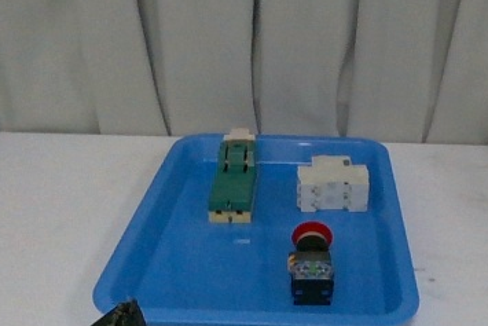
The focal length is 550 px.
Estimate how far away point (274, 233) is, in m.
0.562
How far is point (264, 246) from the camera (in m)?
0.542
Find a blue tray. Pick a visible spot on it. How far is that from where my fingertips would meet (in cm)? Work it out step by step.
Where the fingertips would meet: pixel (355, 308), depth: about 10.2 cm
Blue tray: pixel (172, 268), depth: about 50.9 cm
Forward = object depth - fingertip depth = 50.9 - 10.2 = 40.7 cm
Right of the fingertips: about -13.4 cm
Down from the fingertips: about 5.0 cm
Distance = sqrt(forward^2 + right^2 + down^2) = sqrt(40.7^2 + (-13.4)^2 + 5.0^2) = 43.1 cm
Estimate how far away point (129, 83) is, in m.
0.682
